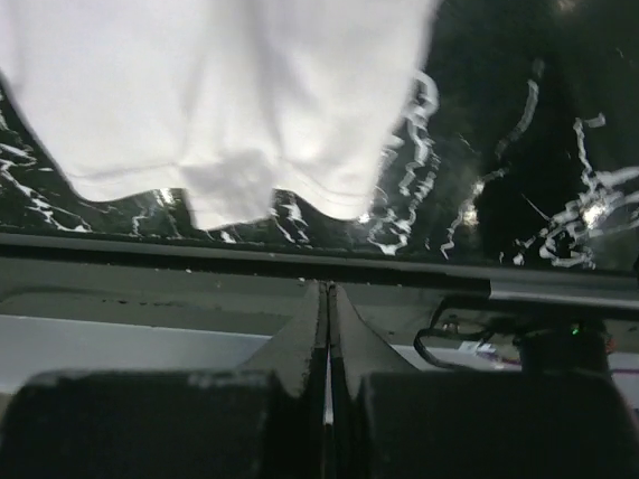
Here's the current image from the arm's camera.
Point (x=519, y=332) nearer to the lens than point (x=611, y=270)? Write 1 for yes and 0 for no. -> 0
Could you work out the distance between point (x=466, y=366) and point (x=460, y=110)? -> roughly 334 millimetres
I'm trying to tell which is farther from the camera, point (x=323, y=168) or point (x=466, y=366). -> point (x=466, y=366)
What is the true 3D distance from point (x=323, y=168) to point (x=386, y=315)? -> roughly 196 millimetres
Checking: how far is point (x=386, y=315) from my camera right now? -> roughly 367 millimetres
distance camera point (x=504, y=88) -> roughly 174 millimetres
